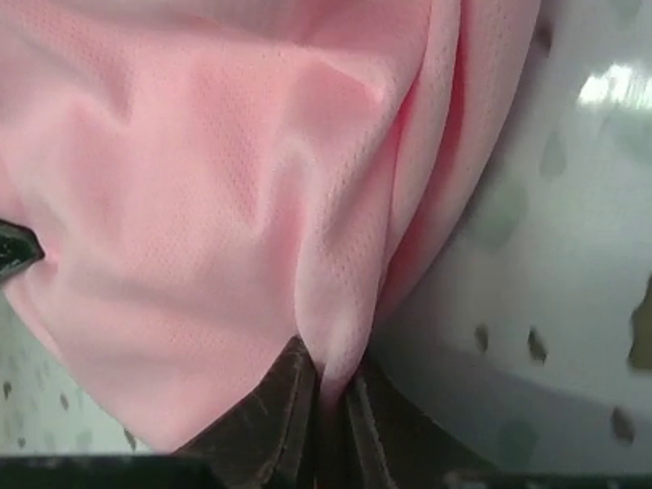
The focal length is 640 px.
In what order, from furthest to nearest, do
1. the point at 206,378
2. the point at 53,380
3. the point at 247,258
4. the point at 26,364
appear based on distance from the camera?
1. the point at 26,364
2. the point at 53,380
3. the point at 206,378
4. the point at 247,258

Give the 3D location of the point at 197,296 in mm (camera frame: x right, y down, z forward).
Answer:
(-31, 13, 151)

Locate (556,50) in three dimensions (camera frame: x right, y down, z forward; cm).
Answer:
(3.9, -3.3, 10.9)

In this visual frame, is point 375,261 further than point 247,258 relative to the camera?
No

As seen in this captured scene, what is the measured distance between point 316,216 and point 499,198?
0.116 ft

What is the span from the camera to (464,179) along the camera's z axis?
11.6cm

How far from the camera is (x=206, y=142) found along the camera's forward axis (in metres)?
0.14

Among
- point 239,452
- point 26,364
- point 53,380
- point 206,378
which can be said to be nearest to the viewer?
point 239,452

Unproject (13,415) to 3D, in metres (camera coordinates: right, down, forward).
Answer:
(-0.188, 0.103, 0.376)

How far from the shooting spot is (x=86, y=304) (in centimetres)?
18.9

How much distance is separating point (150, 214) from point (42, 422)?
235mm

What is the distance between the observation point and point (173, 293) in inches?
6.17

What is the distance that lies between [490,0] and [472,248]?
4.6 centimetres

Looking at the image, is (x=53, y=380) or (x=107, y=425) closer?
(x=107, y=425)

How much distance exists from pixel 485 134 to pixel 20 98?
141mm

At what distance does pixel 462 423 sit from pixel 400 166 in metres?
0.06

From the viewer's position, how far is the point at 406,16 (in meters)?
0.11

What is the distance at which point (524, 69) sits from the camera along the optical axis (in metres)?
0.11

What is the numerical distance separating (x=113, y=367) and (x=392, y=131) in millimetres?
121

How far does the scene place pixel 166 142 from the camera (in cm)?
15.3

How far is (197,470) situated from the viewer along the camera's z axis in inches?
1.62

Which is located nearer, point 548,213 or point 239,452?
point 239,452

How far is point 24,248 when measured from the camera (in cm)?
24.7
